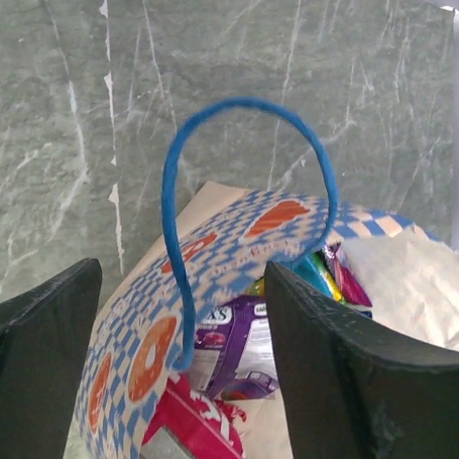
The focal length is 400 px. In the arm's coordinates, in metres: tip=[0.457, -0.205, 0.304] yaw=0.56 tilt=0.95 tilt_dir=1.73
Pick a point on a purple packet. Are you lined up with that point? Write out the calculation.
Purple packet: pixel (233, 365)
Where the gripper would land if lowered vertically: (71, 232)
Error right in the image ~ 0.115 m
Error up in the image ~ -0.114 m
Image right, in the arm's axes = (cos(yaw), sin(yaw)) = (cos(0.56), sin(0.56)) = (0.847, 0.531)
Image up, in the arm's axes = (-sin(yaw), cos(yaw)) = (-0.531, 0.847)
Move = error right * image right + error up * image up = 0.115 * (0.847, 0.531) + (-0.114) * (-0.531, 0.847) = (0.158, -0.035) m
Target = tip + move = (0.457, -0.205) + (0.158, -0.035) = (0.615, -0.240) m
Length of the move = sqrt(0.158**2 + (-0.035)**2) = 0.162 m
Lined up (within 0.02 m)? 0.162 >= 0.02, so no
